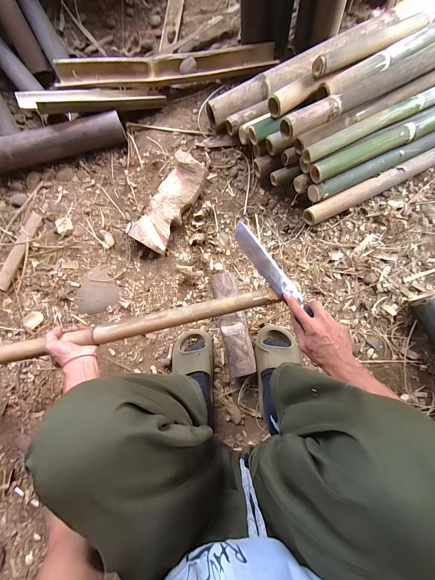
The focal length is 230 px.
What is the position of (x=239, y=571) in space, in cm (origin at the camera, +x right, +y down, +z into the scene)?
(2.1, 26.9, 22.1)

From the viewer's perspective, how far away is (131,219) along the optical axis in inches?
28.20

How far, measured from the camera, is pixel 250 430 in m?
0.609

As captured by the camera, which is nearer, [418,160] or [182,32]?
[418,160]

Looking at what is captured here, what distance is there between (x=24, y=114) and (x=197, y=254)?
0.726m

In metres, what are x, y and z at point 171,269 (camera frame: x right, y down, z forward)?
(-0.138, -0.061, 0.695)

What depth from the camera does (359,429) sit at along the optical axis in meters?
0.181

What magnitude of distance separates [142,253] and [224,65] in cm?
64.6

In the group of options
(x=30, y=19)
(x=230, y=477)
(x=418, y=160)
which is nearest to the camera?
(x=230, y=477)

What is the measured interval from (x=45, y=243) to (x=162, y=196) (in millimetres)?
381

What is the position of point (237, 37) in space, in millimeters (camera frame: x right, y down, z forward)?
(66, -835, 765)

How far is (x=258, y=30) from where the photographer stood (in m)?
0.694

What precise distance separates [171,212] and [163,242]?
0.091 metres

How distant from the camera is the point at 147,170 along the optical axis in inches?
28.86

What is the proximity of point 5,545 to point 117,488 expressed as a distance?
28.91 inches

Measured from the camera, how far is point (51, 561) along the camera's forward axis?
23.1 cm

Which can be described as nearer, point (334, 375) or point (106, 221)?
point (334, 375)

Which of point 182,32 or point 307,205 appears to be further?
point 182,32

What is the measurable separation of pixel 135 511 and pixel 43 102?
2.935ft

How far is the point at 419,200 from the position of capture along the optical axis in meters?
0.666

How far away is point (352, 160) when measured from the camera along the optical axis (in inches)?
22.45

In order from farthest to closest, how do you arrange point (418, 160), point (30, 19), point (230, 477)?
point (30, 19) → point (418, 160) → point (230, 477)

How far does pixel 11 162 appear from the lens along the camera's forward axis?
2.175 feet
